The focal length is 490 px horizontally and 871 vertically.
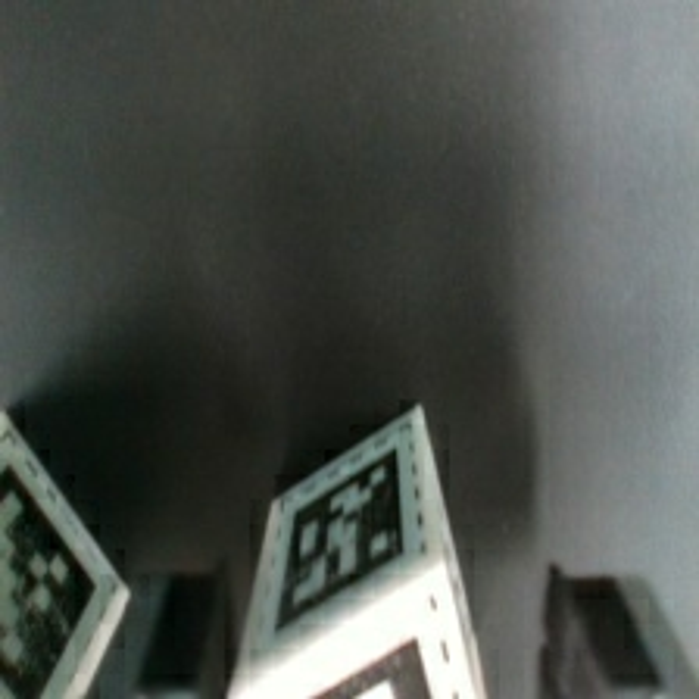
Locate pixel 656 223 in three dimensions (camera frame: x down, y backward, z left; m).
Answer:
(-0.012, -0.086, -0.052)

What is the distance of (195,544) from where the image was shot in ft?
0.319

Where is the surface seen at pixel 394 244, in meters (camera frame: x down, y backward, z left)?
(-0.010, -0.087, -0.007)

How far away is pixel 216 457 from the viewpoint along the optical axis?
0.094 meters

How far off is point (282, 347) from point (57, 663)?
4.7cm

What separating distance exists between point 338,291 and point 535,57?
0.039 m

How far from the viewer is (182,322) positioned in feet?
0.294

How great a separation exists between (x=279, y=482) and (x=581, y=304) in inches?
2.31

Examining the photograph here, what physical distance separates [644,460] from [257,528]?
7.4cm

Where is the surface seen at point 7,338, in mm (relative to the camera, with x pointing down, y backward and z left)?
(-1, -91, 64)

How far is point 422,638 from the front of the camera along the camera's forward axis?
65mm

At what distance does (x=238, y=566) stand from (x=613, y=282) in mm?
76

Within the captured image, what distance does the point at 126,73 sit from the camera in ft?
0.270

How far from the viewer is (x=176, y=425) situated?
93mm

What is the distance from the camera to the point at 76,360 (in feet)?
0.299

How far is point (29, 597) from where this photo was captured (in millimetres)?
83

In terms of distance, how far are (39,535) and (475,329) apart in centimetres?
8.1

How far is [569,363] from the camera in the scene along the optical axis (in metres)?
0.090
